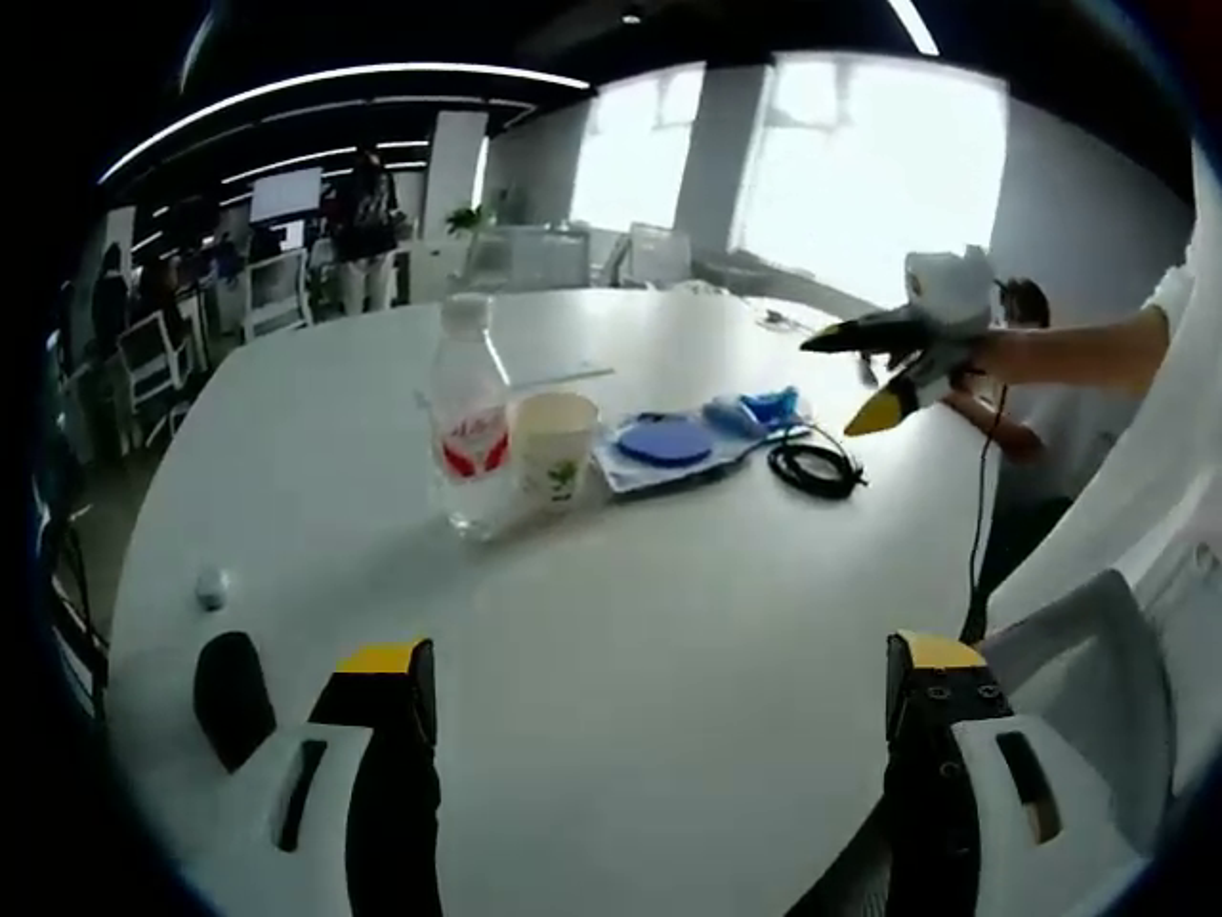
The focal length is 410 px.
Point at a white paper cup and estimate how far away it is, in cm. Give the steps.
Position in the image: (554, 421)
Endpoints: (539, 501), (561, 393)
Span in the image = √((561 - 539)² + (501 - 393)²) = 110 px
True span ≈ 9.1 cm
Depth = focal length · true span / span in the image = 410 · 9.1 / 110 = 33.9 cm
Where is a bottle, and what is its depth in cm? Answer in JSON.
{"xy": [468, 386], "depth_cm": 22.1}
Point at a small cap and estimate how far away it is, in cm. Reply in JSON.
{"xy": [468, 310], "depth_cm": 20.3}
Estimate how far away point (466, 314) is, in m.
0.203
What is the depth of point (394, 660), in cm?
7.9
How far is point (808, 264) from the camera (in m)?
2.255
